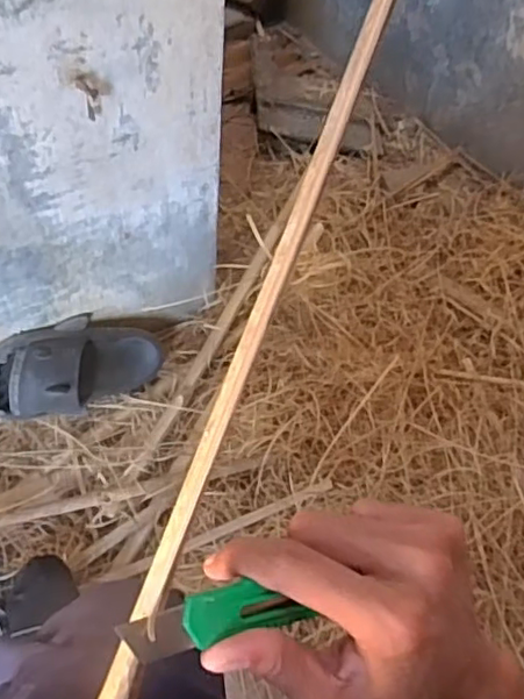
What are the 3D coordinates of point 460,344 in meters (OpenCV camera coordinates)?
(0.321, -0.008, 1.135)

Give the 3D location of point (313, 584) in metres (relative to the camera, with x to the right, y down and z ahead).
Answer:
(0.020, 0.094, 0.275)

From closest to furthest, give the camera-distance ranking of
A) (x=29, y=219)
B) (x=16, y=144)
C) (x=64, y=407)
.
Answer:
(x=16, y=144) < (x=29, y=219) < (x=64, y=407)

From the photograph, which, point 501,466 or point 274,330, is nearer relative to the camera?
point 501,466

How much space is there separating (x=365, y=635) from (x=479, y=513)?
2.415 ft

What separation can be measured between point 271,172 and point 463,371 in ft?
1.93

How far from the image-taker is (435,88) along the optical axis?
145.0 cm

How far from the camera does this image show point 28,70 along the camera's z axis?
0.67 metres

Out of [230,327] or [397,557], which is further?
[230,327]

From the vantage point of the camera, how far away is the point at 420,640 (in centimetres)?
26.9

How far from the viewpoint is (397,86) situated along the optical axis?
1.52 m

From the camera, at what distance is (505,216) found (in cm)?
126.7

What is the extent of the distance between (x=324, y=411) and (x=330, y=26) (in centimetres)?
105.8

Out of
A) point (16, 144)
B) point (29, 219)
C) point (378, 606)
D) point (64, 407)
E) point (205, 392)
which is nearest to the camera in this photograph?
point (378, 606)

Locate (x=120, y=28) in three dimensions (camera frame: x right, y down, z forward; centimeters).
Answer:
(-15.0, -33.6, 70.0)

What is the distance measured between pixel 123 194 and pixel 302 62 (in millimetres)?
935

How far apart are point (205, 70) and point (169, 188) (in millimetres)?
173

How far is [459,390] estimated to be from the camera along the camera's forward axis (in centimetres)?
106.0

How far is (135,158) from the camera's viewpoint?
0.84 meters

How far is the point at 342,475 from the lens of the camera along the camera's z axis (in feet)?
3.25

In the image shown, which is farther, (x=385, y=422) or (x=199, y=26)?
(x=385, y=422)

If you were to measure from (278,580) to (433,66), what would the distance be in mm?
1378

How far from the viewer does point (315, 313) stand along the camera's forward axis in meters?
1.08
